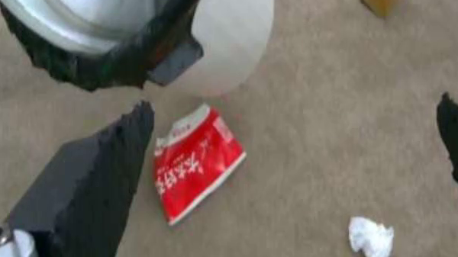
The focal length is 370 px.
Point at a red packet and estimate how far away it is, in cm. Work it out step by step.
Pixel: (196, 162)
Edge pixels: (156, 190), (228, 127)
Size in the image = sqrt((228 - 156)^2 + (190 - 127)^2) = 96 px
True size ≈ 15.0 cm
Depth = focal length * true size / size in the image = 370 * 15.0 / 96 = 57.8 cm
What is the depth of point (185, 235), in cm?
57.1
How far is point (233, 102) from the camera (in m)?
0.74
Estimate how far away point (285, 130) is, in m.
0.74
